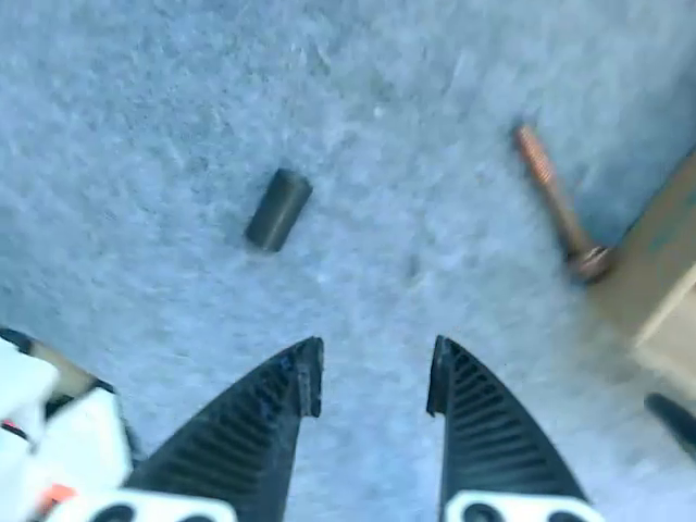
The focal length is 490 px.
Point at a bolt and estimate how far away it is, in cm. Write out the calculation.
Position in the image: (588, 260)
Edge pixels: (520, 151), (601, 276)
Apparent span = sqrt((601 - 520)**2 + (276 - 151)**2) = 149 px
Physical span ~ 6.7 cm
Depth = focal length * physical span / apparent span = 490 * 6.7 / 149 = 22.0 cm
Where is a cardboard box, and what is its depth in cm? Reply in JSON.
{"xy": [646, 298], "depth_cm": 19.0}
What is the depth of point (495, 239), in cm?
22.4
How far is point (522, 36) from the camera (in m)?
0.201
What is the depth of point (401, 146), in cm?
21.5
